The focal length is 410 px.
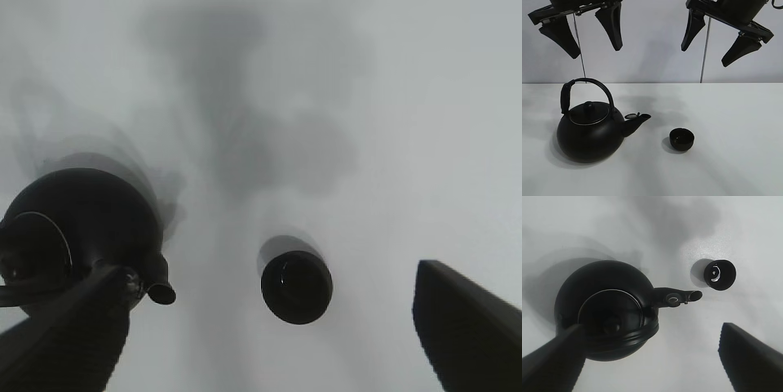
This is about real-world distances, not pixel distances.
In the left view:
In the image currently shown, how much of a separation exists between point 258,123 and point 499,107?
162 millimetres

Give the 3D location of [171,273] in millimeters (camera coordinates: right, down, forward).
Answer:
(-74, 76, 340)

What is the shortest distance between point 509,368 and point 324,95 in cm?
24.0

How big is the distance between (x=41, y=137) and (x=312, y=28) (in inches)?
10.34

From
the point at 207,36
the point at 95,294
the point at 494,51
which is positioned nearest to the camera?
the point at 95,294

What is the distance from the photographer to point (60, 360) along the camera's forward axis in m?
0.084

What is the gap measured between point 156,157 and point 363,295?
195mm

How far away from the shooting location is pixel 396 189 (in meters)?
0.280

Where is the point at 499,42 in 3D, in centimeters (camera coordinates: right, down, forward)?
(15.0, -8.8, 26.0)

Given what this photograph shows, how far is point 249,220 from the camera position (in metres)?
0.317

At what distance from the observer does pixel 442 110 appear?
271 mm

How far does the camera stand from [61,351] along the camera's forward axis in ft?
0.279

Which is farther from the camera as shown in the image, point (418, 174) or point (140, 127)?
point (140, 127)

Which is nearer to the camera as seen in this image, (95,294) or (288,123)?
(95,294)

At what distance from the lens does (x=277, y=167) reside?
1.014ft

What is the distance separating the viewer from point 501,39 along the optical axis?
0.260 metres

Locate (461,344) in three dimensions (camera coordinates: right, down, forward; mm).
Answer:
(47, 38, 96)

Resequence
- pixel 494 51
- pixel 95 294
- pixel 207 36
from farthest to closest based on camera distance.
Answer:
pixel 207 36, pixel 494 51, pixel 95 294

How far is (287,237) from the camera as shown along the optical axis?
306 mm

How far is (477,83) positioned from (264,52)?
14.9cm

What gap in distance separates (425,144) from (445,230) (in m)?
0.057

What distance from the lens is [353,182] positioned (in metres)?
0.289

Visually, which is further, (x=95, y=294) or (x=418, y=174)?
(x=418, y=174)
